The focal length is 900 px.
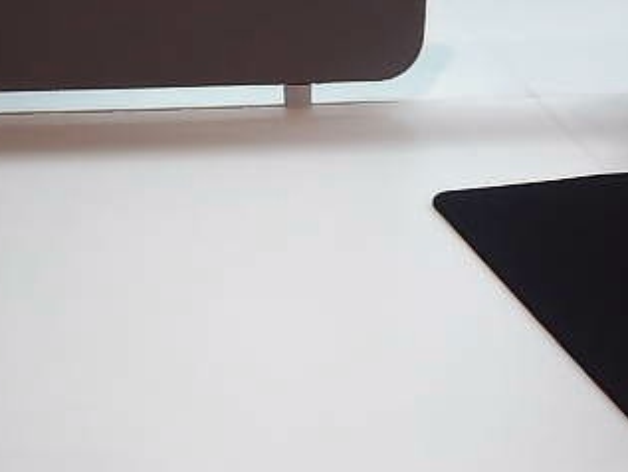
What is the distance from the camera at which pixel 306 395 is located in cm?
39.3

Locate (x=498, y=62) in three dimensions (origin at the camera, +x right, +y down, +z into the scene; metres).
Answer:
(0.176, -0.165, 0.896)

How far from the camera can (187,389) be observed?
0.397 meters

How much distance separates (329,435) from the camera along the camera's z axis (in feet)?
1.208

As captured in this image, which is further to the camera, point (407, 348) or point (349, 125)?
point (349, 125)

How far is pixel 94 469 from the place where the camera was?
34.7cm

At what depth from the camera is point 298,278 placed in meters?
0.493

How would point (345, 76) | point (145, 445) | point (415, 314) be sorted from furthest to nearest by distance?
point (345, 76) > point (415, 314) > point (145, 445)

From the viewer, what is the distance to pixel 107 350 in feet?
1.399

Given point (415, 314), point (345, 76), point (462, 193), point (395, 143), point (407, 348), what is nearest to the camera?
point (407, 348)

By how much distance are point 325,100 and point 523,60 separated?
0.227m

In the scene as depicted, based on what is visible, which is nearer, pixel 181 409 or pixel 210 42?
pixel 181 409

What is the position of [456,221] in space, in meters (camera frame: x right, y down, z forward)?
(0.087, -0.009, 0.556)

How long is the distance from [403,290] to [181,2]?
1.147 feet

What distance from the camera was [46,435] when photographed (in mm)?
366

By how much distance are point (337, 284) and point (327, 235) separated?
6.2 centimetres

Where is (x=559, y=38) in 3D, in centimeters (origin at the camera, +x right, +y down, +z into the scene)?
(25.4, -20.3, 97.5)

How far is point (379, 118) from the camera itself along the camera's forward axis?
74.6 centimetres

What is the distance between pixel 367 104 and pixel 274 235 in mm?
270

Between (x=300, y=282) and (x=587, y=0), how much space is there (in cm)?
79.4

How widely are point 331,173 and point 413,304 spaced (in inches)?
7.47

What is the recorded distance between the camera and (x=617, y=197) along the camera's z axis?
58.7cm

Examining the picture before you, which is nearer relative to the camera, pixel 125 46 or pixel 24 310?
pixel 24 310
